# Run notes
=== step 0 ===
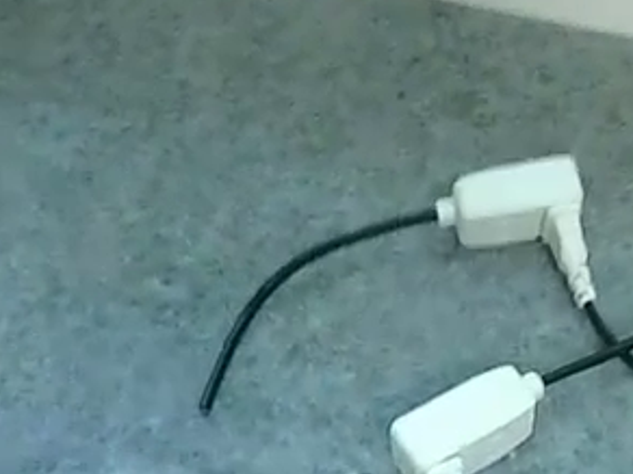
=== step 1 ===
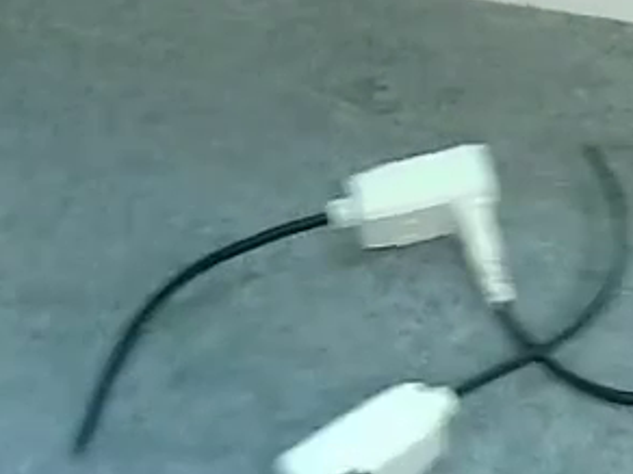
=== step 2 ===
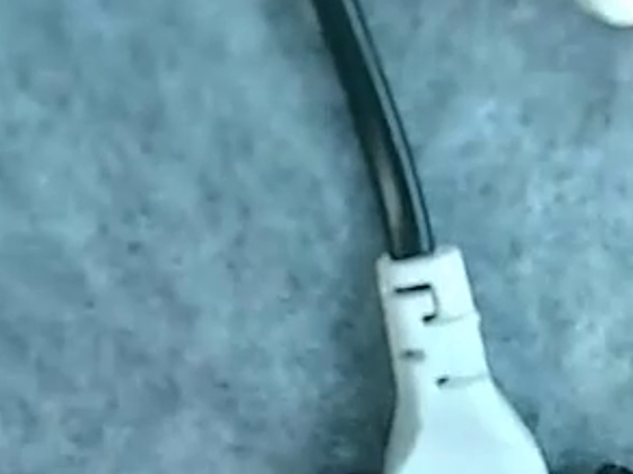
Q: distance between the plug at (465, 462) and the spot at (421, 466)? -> 0.5 centimetres
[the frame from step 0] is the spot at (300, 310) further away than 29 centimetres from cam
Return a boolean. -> true
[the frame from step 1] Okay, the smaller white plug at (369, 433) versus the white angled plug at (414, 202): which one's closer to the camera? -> the smaller white plug
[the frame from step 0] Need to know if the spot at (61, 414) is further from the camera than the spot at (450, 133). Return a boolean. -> false
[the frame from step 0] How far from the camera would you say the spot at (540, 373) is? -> 35.6 centimetres
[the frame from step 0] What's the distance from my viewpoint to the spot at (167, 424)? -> 36.8 centimetres
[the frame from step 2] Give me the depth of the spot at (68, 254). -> 10.8 centimetres
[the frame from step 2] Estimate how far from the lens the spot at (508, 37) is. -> 9.9 centimetres
